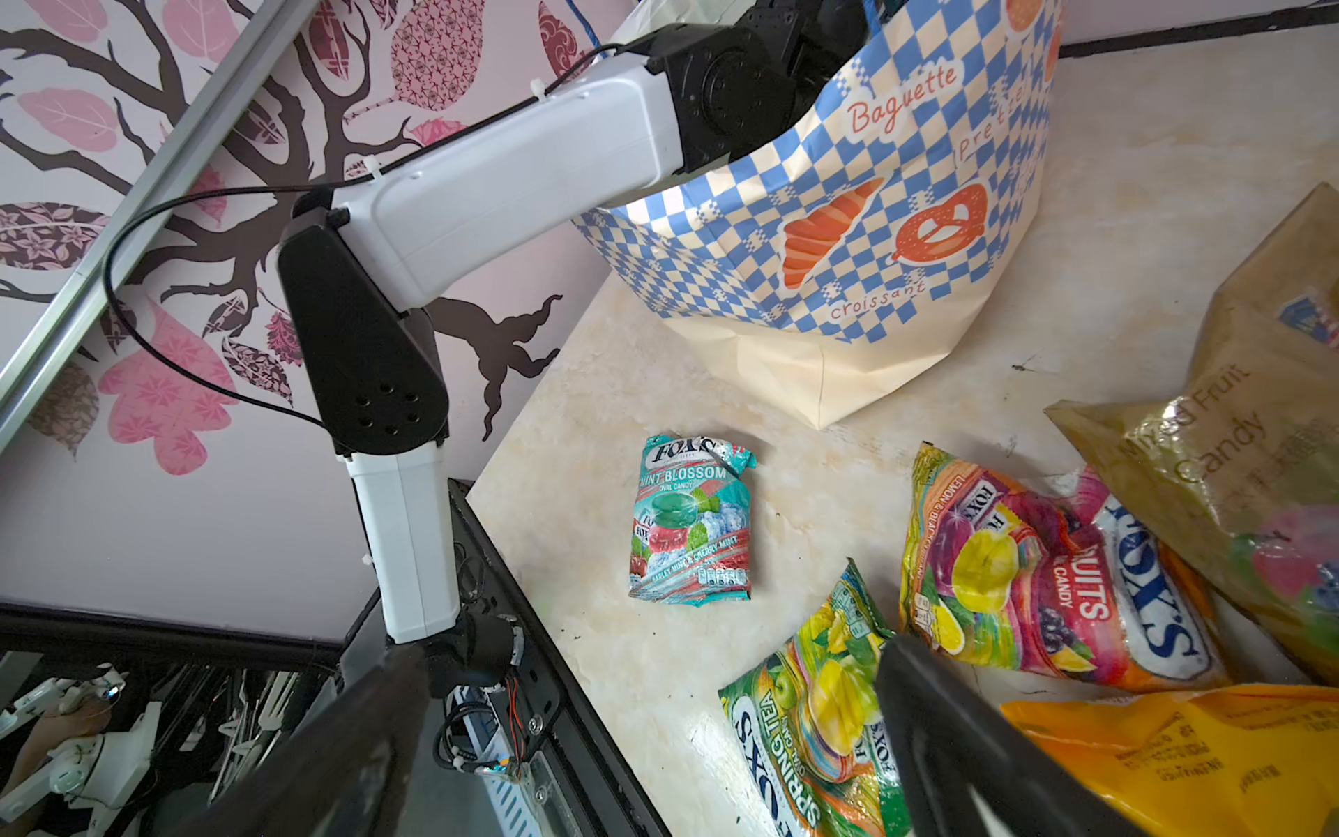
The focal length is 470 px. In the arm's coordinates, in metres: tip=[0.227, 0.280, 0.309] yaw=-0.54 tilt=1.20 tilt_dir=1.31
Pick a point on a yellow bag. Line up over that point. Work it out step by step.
Yellow bag: pixel (1141, 751)
Going straight down, the gripper lands at: (923, 738)
Error right in the picture ≈ 0.092 m
Error up in the picture ≈ -0.010 m
Picture right, in the arm's axes = (cos(yaw), sin(yaw)) = (cos(-0.54), sin(-0.54)) = (0.858, -0.514)
Picture up, in the arm's axes = (-sin(yaw), cos(yaw)) = (0.514, 0.858)
Move = error right · picture right + error up · picture up = 0.092 · (0.858, -0.514) + (-0.010) · (0.514, 0.858) = (0.074, -0.056) m
New position = tip + move = (0.227, 0.280) + (0.074, -0.056) = (0.301, 0.224) m
Distance to move = √(0.074² + (-0.056)²) = 0.093 m
Lined up before moving (within 0.02 m)? 0.093 ≥ 0.02, so no
